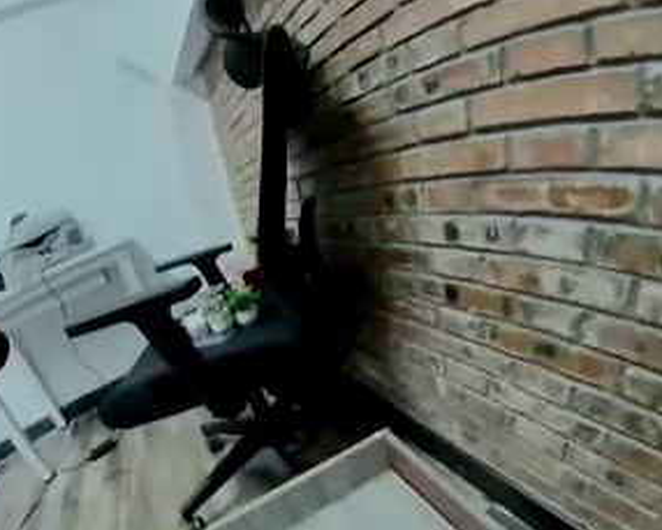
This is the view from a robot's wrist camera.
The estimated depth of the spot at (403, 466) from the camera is 39.6 centimeters.
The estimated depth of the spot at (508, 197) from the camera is 47.9 centimeters.
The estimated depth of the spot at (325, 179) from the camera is 96.3 centimeters.
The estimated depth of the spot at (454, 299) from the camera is 63.0 centimeters.
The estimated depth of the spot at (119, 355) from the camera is 184.6 centimeters.
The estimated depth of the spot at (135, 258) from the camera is 145.2 centimeters.
